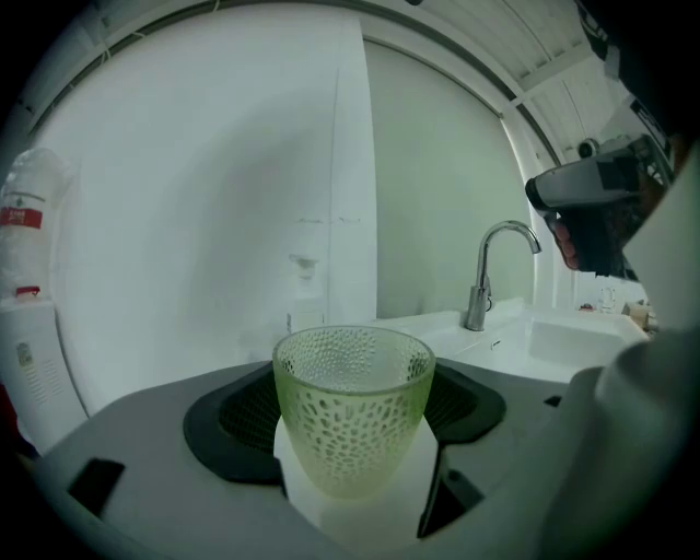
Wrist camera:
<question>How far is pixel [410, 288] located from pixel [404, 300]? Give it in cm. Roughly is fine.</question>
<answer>About 5 cm apart.</answer>
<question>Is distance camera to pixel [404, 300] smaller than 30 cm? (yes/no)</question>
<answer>no</answer>
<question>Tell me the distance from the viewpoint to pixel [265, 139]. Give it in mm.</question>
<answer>Estimated at 252 mm.</answer>
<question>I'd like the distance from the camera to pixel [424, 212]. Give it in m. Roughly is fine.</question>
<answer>Roughly 0.55 m from the viewpoint.</answer>
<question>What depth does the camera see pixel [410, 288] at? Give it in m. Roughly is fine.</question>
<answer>0.53 m, roughly.</answer>
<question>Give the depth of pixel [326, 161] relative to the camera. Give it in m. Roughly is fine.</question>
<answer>Close to 0.29 m.</answer>
